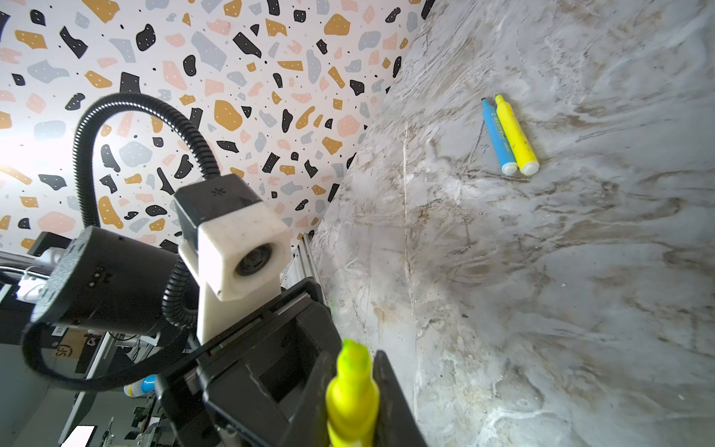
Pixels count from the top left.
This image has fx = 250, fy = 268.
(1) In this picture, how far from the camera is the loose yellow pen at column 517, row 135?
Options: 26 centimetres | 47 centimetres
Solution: 26 centimetres
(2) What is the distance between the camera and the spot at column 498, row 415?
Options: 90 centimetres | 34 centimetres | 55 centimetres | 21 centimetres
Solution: 21 centimetres
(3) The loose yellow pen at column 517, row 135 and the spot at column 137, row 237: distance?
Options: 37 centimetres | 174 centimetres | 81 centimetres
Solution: 81 centimetres
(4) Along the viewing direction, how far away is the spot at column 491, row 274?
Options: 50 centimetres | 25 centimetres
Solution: 25 centimetres
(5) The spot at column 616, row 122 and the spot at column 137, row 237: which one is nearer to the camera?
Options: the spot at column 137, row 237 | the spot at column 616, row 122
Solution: the spot at column 616, row 122
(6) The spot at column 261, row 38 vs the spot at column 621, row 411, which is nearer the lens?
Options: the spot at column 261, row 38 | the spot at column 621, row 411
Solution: the spot at column 621, row 411
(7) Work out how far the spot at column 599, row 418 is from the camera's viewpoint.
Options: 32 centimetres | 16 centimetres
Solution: 16 centimetres
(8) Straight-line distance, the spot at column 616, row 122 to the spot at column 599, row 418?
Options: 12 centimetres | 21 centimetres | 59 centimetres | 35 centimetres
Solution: 21 centimetres
